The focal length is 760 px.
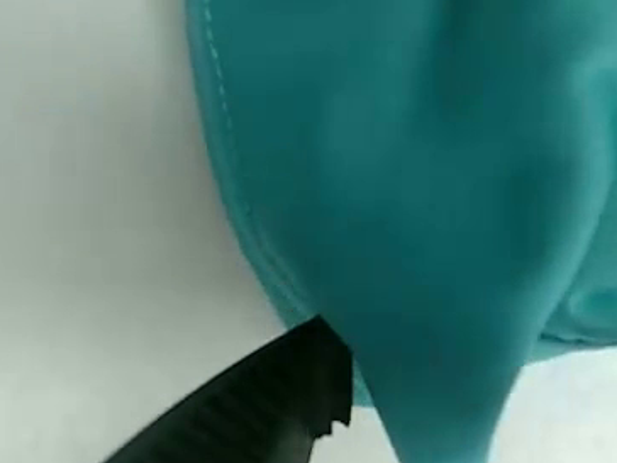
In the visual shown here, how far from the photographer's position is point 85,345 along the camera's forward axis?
0.14m

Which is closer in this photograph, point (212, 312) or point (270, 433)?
point (270, 433)

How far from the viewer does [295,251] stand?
13.2cm

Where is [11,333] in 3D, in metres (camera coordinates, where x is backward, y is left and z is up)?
(-0.141, 0.051, -0.018)

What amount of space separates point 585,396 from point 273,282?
62 millimetres

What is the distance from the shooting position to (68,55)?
131 mm

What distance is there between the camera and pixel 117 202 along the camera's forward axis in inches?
5.31

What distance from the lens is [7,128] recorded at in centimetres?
13.4

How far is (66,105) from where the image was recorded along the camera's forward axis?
133 millimetres

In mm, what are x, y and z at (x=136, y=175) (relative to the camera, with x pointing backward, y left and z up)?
(-134, 29, 10)

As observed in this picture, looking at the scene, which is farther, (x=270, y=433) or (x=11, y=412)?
(x=11, y=412)

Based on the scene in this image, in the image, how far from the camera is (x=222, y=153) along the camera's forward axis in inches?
5.17

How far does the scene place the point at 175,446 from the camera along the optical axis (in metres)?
0.10

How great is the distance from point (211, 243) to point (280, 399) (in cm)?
3.6

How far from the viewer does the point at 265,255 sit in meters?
0.13

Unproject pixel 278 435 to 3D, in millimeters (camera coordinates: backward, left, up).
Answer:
(-104, 4, -27)

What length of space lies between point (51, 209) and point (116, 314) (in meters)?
0.02

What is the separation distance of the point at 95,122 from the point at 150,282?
0.03 meters
